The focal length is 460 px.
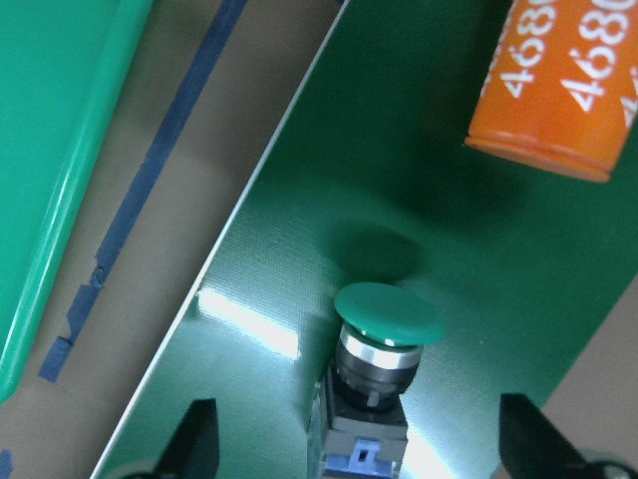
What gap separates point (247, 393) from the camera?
0.188 metres

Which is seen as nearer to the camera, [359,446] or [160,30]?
[359,446]

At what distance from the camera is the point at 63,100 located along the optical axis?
217 mm

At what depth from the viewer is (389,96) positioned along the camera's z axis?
0.541 feet

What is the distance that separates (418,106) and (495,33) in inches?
1.44

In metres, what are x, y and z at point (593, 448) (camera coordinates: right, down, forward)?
(0.174, 0.133, 0.294)

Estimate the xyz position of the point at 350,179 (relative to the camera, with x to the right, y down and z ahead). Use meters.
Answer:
(0.011, -0.022, 0.171)

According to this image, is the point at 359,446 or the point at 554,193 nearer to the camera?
the point at 359,446

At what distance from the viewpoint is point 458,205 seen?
6.94 inches

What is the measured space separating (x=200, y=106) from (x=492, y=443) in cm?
20.5

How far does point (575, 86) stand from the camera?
122 mm

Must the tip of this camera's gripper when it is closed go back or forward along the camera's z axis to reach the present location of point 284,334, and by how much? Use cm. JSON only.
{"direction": "forward", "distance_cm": 2.3}

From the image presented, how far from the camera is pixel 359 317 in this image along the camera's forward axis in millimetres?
155

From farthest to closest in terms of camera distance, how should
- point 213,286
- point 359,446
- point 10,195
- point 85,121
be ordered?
point 10,195 → point 85,121 → point 213,286 → point 359,446

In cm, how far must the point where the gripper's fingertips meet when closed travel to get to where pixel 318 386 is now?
2.8

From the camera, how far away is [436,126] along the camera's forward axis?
0.169m

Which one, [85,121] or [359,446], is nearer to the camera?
[359,446]

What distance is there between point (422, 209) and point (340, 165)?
0.035m

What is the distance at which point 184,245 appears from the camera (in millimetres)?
241

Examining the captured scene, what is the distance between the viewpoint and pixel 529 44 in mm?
129

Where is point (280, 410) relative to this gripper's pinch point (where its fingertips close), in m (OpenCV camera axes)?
(-0.028, 0.013, 0.031)

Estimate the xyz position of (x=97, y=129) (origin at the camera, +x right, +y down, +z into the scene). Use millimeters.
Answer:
(-96, -47, 199)

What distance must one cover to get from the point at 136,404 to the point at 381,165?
0.135 meters

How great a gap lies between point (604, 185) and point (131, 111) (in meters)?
0.210

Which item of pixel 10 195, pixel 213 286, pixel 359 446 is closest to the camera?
pixel 359 446

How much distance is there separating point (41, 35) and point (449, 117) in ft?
0.610

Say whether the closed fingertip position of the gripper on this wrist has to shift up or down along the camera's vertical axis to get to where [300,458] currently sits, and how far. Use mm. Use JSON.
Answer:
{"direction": "down", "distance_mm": 35}
